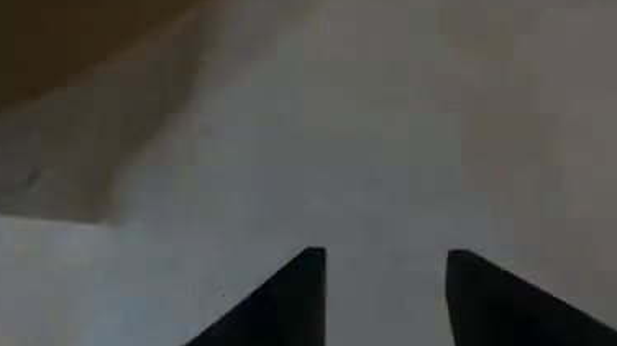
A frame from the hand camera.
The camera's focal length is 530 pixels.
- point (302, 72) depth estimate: 9.0 in.
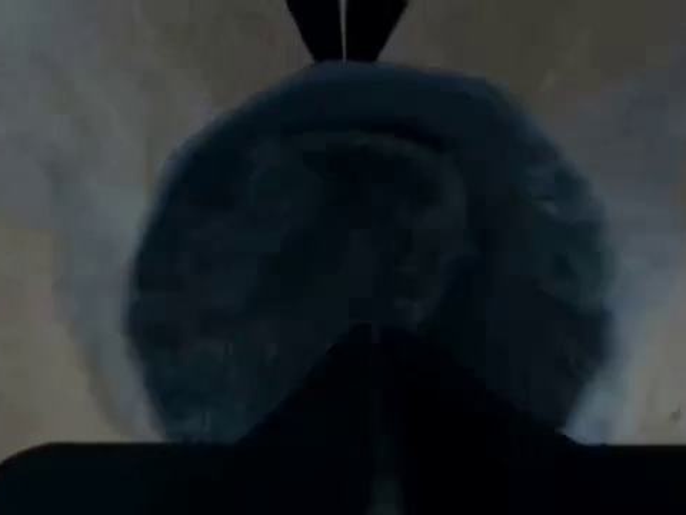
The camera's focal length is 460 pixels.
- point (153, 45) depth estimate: 6.5 in.
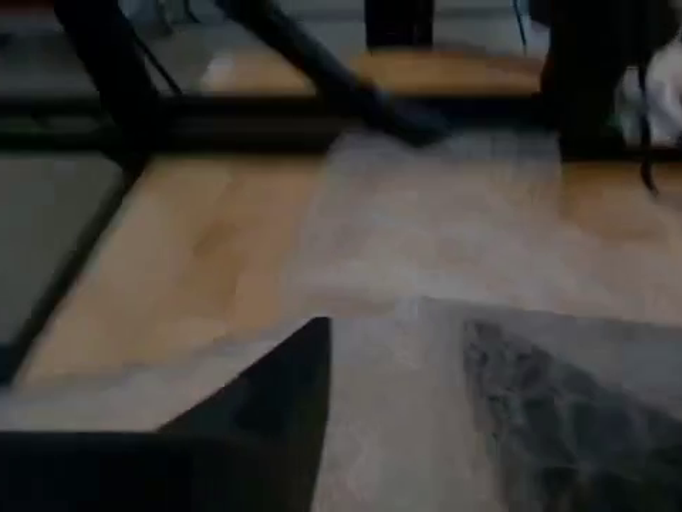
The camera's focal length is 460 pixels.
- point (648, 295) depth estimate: 11.5 in.
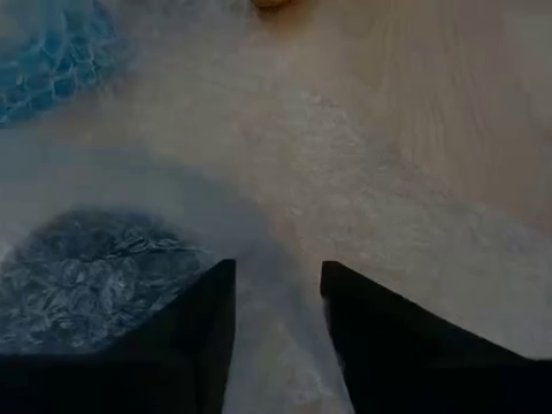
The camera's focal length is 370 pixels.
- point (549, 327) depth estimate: 7.3 in.
